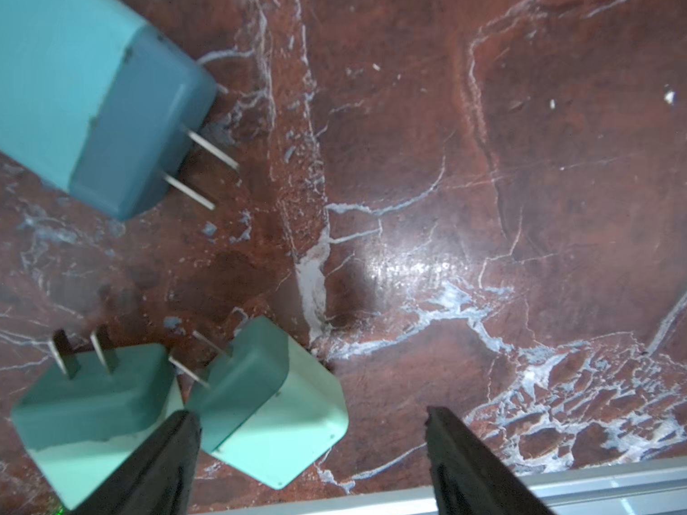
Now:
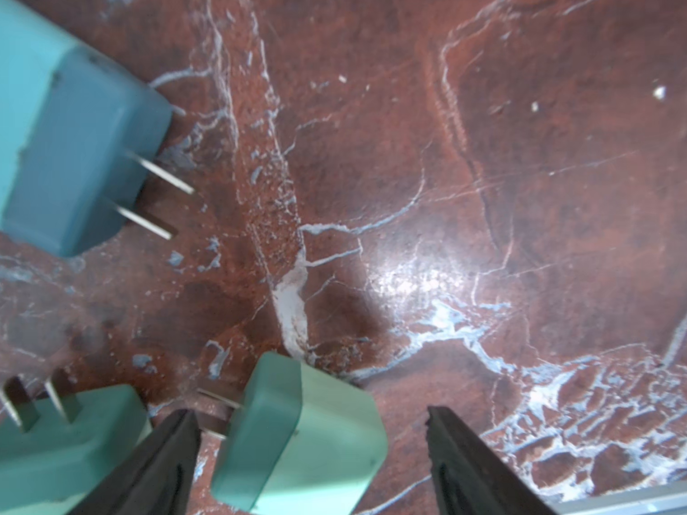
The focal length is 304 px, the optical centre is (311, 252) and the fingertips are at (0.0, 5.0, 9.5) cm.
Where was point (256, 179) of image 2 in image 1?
[289, 158]
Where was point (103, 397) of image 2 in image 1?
[138, 353]
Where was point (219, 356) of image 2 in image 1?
[243, 322]
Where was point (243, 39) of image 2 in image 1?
[286, 24]
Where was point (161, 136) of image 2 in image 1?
[205, 112]
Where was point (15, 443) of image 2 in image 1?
[62, 388]
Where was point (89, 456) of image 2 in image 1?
[130, 402]
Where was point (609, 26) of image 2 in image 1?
[628, 30]
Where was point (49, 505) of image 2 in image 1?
[94, 443]
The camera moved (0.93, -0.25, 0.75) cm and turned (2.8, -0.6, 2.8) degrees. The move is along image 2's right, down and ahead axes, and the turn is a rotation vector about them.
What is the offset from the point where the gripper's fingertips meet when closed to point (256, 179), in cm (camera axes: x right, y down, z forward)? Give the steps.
Match in image 1: (289, 158)
Lens distortion: small
Corrected for the turn = (289, 158) rotated by (-2.8, 0.6, -2.8) degrees = (288, 175)
Shift in x = 288 − 256 = 32 px
Pixels from centre = 288 − 311 = -23 px
Depth = (focal length × move right − pixels from centre × move ahead) / shift = (304 × 0.93 − (-23) × 0.75) / 32 = (282.72 − (-17.25)) / 32 = 299.97 / 32 = 9.4 cm
Right of the camera ≈ -1.7 cm
Down from the camera ≈ -2.1 cm
From the fingertips = (right, down, depth) − fingertips = (-1.7, -2.1, 9.4) − (0.0, 5.0, 9.5) = (-1.7, -7.1, -0.1) cm
Between the fingers? no
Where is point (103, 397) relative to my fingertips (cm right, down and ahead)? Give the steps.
Match in image 1: (138, 353)
Lens distortion: small
Corrected for the turn = (138, 353) rotated by (-2.8, 0.6, -2.8) degrees = (145, 378)
Shift in x = 145 − 103 = 42 px
Pixels from centre = 145 − 311 = -166 px
Depth = (focal length × move right − pixels from centre × move ahead) / shift = (304 × 0.93 − (-166) × 0.75) / 42 = (282.72 − (-124.5)) / 42 = 407.22 / 42 = 9.7 cm
Right of the camera ≈ -6.6 cm
Down from the camera ≈ 4.3 cm
From the fingertips = (right, down, depth) − fingertips = (-6.6, 4.3, 9.7) − (0.0, 5.0, 9.5) = (-6.6, -0.7, 0.2) cm
Between the fingers? no
